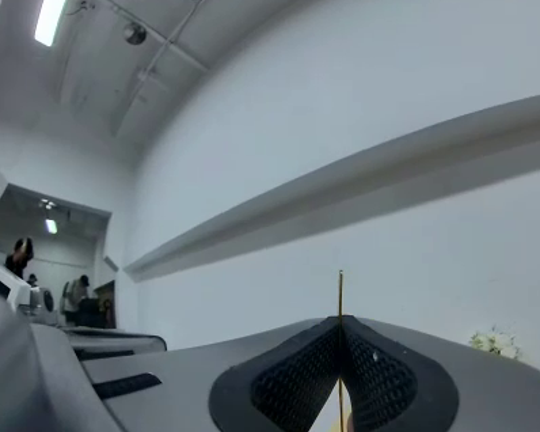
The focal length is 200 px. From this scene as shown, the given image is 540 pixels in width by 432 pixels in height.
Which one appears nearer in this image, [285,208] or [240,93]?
[285,208]

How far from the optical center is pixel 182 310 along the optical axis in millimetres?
1314

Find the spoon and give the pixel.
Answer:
(341, 298)

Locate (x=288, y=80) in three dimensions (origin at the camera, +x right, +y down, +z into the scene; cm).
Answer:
(5.1, -59.7, 82.4)

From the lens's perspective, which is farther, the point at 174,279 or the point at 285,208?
the point at 174,279

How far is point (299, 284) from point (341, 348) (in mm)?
677

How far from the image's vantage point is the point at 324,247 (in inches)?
27.24

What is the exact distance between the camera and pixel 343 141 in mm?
546

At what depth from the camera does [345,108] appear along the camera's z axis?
573mm

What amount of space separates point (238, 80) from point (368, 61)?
87.1 centimetres

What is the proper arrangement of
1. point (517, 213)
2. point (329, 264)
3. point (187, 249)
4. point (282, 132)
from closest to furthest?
1. point (517, 213)
2. point (329, 264)
3. point (282, 132)
4. point (187, 249)

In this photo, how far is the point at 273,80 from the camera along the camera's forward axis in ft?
2.967

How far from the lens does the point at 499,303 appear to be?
284 mm

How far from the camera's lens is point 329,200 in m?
0.719

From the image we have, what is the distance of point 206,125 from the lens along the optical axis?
126.5cm

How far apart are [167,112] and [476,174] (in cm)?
280.6

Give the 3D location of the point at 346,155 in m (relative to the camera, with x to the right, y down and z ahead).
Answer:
(0.206, -0.172, 0.528)

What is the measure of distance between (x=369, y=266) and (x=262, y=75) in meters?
1.065
